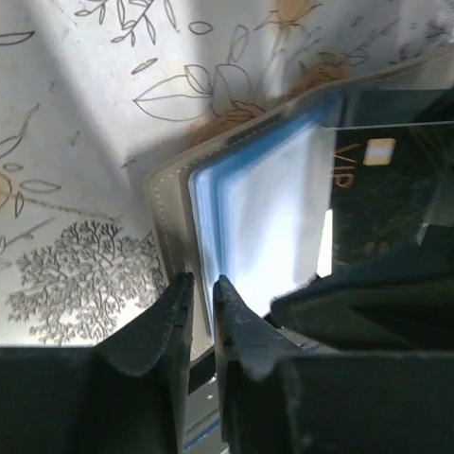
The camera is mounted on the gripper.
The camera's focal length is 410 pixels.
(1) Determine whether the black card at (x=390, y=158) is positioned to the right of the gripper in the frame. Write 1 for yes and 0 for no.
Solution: 1
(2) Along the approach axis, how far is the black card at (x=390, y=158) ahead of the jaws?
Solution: Looks like 1.4 in.
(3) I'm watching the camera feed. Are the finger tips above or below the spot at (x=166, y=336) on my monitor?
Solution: The finger tips appear above the spot at (x=166, y=336) in the picture.
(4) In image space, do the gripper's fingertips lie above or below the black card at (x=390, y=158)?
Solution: In the photo, the gripper's fingertips are below the black card at (x=390, y=158).
